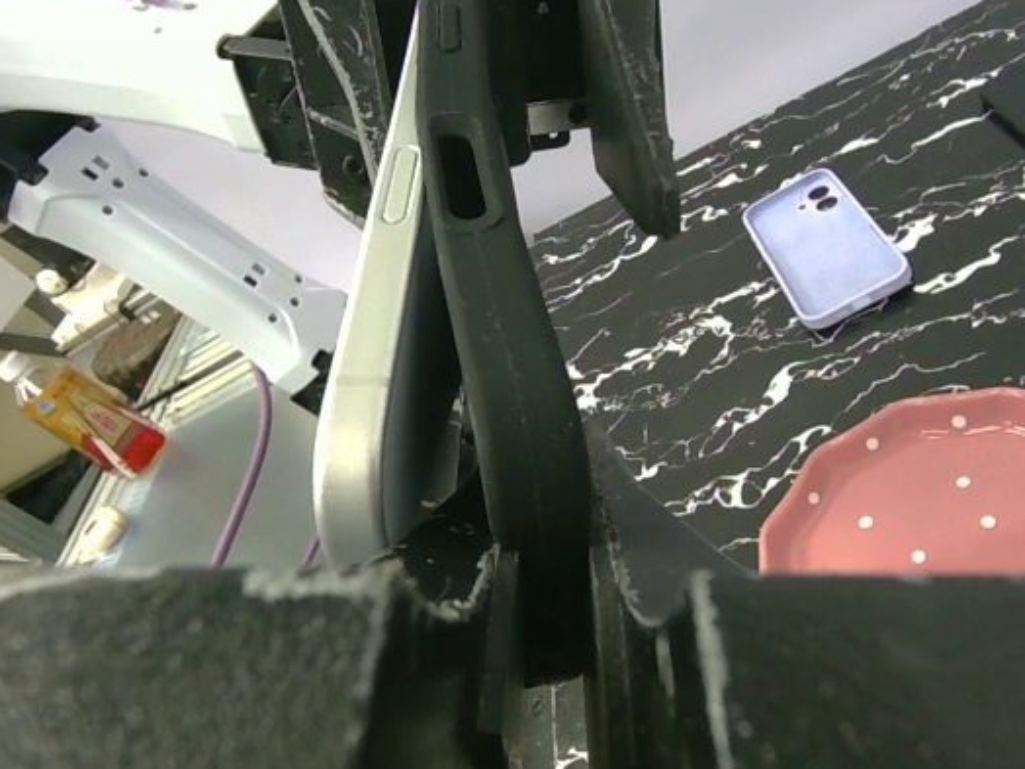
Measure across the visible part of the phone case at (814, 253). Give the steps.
True span ≈ 7.6 cm
Opposite edges: (776, 276), (873, 220)
Span in pixels = sqrt((873 - 776)^2 + (276 - 220)^2) = 112 px
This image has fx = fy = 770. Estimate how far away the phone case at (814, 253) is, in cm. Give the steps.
Distance from the camera = focal length * true span / span in pixels = 770 * 7.6 / 112 = 52.2 cm
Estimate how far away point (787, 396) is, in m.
0.479
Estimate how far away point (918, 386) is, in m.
0.434
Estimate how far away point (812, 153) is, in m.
0.629
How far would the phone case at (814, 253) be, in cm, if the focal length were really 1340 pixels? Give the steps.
Distance from the camera = focal length * true span / span in pixels = 1340 * 7.6 / 112 = 90.9 cm
